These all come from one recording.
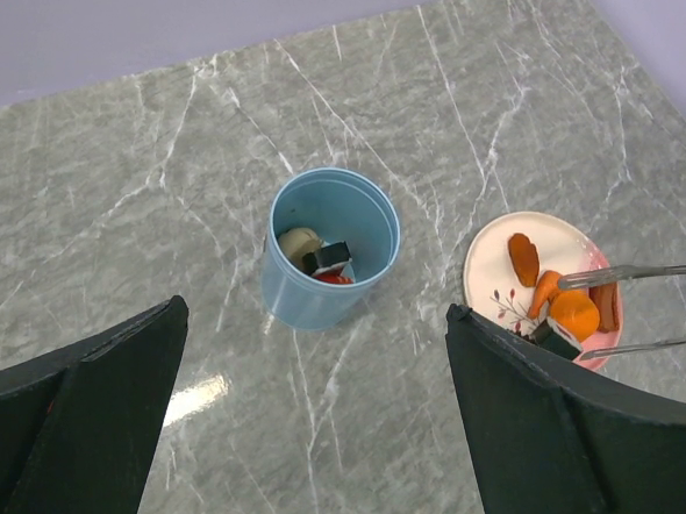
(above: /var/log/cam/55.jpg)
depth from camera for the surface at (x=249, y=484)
16.5 inches
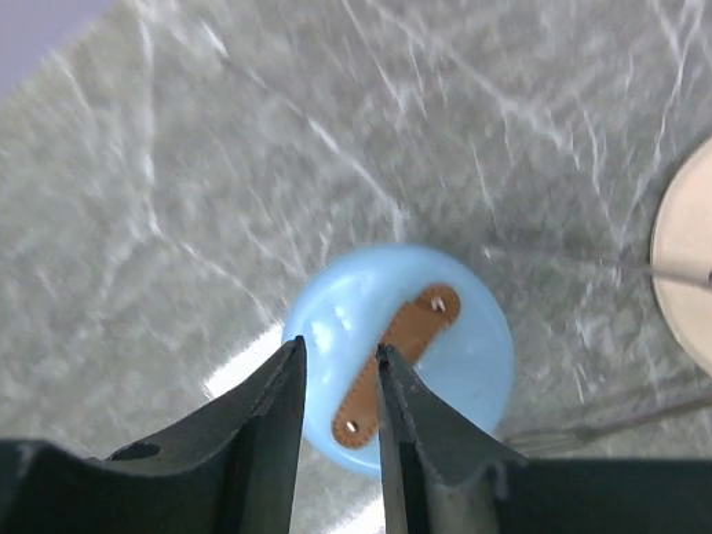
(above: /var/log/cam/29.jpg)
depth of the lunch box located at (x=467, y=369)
9.0 inches
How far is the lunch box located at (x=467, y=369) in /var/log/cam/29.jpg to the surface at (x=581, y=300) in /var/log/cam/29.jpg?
7.8 inches
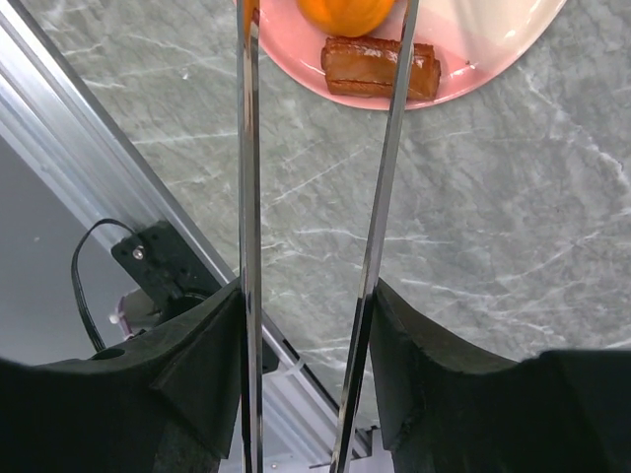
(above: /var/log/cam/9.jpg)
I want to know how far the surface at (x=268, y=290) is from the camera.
14.7 inches
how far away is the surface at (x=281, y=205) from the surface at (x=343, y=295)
4.2 inches
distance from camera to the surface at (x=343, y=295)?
14.4 inches
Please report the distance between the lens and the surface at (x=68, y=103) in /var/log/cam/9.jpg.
11.7 inches
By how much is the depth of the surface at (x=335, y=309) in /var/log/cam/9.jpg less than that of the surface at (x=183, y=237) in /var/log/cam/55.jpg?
4.5 inches
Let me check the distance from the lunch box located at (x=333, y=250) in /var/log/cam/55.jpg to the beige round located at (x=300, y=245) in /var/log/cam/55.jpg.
2.2 inches
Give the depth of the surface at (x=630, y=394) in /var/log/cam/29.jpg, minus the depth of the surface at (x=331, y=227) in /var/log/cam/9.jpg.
2.2 inches
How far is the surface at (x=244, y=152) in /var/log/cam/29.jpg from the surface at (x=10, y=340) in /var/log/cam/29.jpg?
9.1 inches
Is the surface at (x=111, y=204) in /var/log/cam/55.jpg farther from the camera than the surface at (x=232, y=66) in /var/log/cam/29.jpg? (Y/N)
Y
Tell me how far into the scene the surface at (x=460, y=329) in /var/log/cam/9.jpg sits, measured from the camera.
14.6 inches
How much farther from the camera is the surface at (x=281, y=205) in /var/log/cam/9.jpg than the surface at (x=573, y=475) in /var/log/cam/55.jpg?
9.9 inches
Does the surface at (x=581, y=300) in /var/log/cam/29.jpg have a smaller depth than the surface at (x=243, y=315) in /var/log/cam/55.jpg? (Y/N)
Y
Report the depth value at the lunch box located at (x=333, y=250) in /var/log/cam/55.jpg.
15.9 inches
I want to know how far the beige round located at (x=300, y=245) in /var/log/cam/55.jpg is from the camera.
17.7 inches
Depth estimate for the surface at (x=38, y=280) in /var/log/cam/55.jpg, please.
17.4 inches
